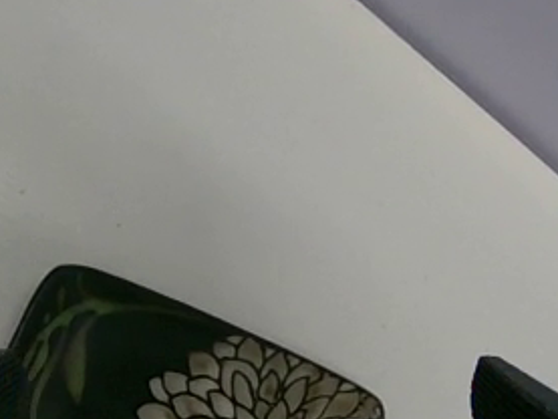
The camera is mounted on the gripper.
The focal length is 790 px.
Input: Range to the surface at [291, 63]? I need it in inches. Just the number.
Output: 17.7
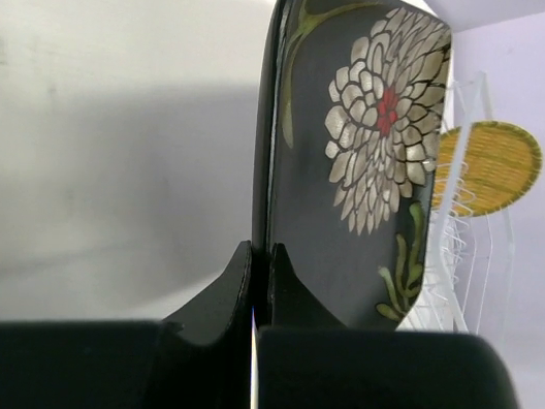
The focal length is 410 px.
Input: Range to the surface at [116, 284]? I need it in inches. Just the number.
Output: 9.7
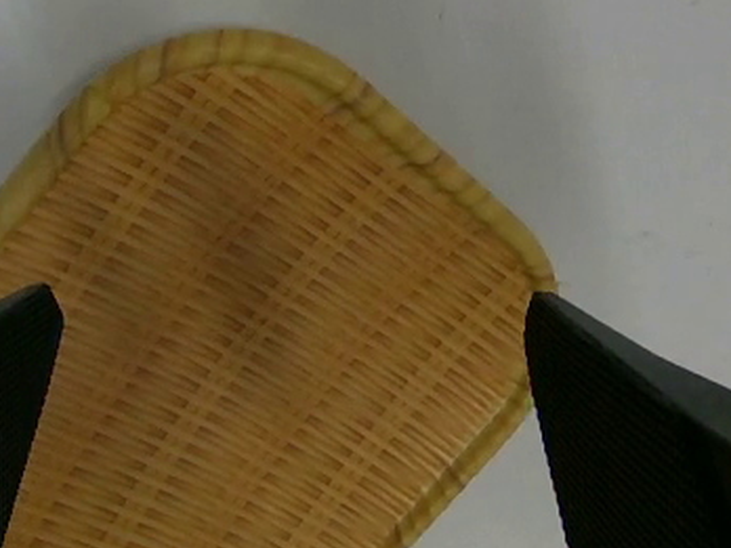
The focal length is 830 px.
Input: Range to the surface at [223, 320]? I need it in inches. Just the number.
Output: 10.8
